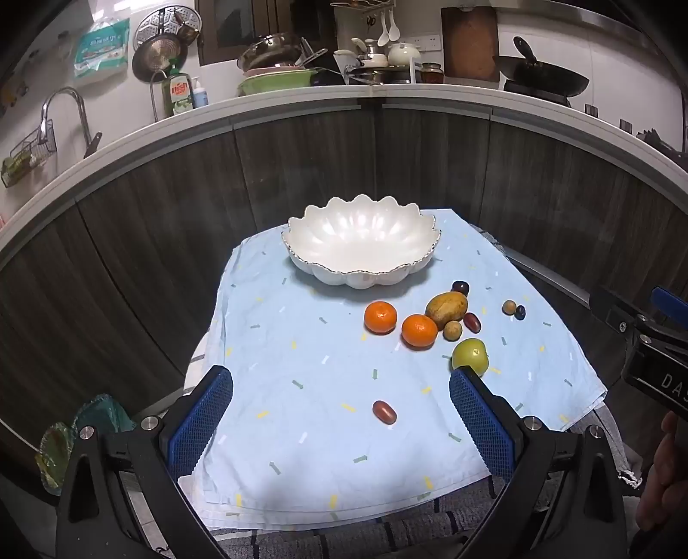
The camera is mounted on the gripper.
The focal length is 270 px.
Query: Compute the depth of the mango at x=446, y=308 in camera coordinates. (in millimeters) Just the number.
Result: 342
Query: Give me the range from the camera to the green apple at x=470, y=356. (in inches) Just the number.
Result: 10.6
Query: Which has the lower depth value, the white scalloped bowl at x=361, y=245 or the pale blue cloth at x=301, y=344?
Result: pale blue cloth
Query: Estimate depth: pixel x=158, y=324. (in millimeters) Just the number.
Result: 584
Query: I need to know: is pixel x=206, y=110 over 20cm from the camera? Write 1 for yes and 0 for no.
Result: 1
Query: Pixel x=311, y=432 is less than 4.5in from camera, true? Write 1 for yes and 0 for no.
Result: 0
